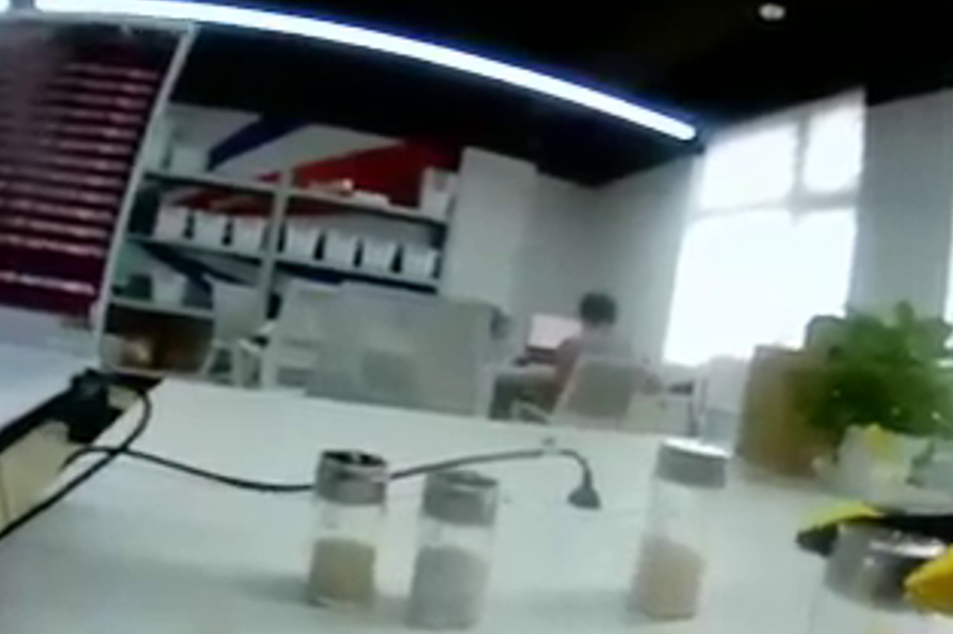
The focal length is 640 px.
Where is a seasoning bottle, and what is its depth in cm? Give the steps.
Position in the image: (456, 502)
Edges: (419, 546), (491, 555)
Size in the image = √((491 - 419)² + (555 - 546)²) = 73 px
True size ≈ 4.3 cm
Distance from the camera = focal length × true size / size in the image = 640 × 4.3 / 73 = 37.7 cm
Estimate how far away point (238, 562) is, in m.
0.382
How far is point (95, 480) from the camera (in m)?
0.451
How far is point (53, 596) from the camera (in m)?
0.259
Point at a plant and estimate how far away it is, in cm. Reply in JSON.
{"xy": [896, 368], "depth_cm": 99.7}
